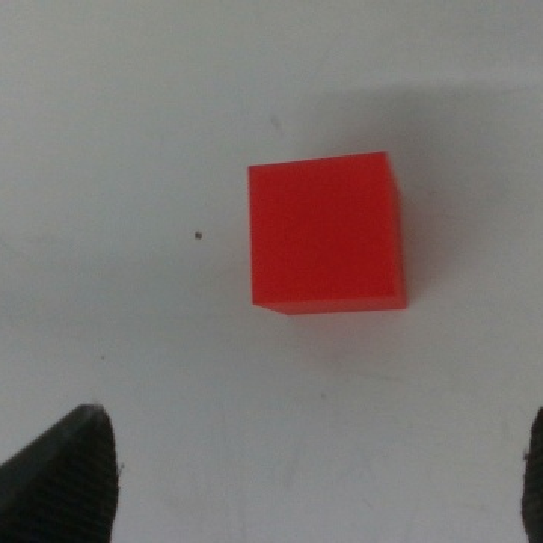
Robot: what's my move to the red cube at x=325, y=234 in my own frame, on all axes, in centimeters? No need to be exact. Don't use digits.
Right by one centimetre, up by zero centimetres, forward by twelve centimetres

